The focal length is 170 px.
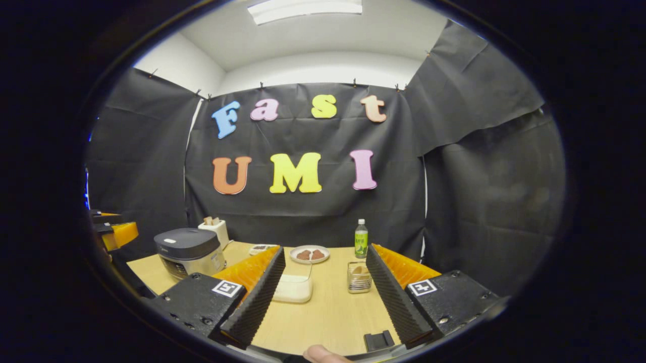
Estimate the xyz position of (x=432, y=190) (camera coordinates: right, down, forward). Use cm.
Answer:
(72.8, 4.3, 86.7)

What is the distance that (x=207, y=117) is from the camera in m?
1.048

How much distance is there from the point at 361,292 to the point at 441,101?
1112 millimetres

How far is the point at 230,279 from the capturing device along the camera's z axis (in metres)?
0.074

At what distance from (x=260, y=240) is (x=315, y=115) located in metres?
1.094

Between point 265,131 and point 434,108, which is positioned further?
point 265,131

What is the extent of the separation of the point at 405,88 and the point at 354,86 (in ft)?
1.514

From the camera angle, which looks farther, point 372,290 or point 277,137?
point 277,137

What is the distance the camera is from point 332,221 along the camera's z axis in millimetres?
1041

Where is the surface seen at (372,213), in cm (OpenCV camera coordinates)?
(35.0, 21.2, 102.6)

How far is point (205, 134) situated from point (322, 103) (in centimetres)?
100.6

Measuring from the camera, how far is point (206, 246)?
1.238ft

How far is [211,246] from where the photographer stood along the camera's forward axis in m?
0.406

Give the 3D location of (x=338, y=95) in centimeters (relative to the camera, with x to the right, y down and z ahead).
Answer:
(15.1, -82.3, 112.2)

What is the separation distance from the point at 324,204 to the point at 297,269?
0.538 m

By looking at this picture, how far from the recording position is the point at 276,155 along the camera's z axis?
1.084 m

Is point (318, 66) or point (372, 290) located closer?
point (372, 290)

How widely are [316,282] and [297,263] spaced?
0.647ft

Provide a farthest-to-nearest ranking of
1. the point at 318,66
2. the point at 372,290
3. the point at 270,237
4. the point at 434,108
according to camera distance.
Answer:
the point at 318,66 → the point at 270,237 → the point at 434,108 → the point at 372,290

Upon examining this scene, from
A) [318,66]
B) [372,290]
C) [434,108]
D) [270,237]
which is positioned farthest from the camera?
[318,66]

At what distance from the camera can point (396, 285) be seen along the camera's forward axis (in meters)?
0.071

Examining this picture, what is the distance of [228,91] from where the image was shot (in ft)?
3.604

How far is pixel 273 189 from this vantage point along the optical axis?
41.77 inches
